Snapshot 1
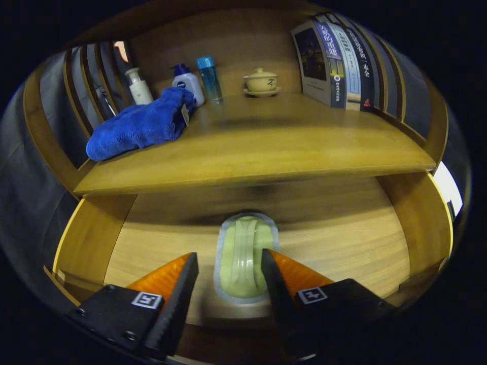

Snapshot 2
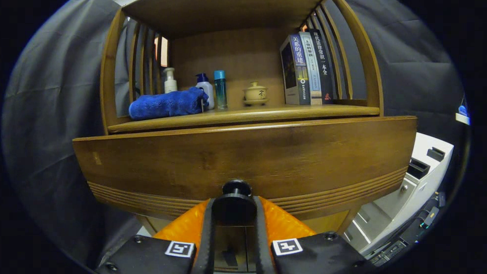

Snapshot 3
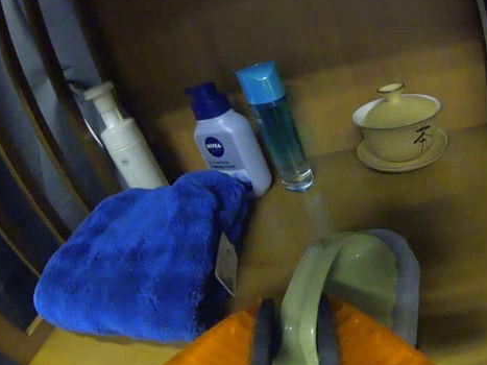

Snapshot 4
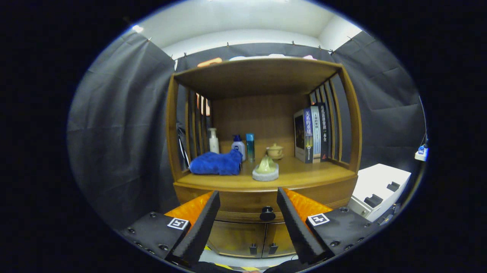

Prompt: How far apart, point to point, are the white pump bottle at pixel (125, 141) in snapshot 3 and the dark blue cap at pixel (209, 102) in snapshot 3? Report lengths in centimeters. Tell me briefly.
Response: Estimated: 12.3 cm.

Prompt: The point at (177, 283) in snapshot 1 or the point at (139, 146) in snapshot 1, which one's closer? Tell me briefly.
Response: Pretty sure it's the point at (177, 283) in snapshot 1.

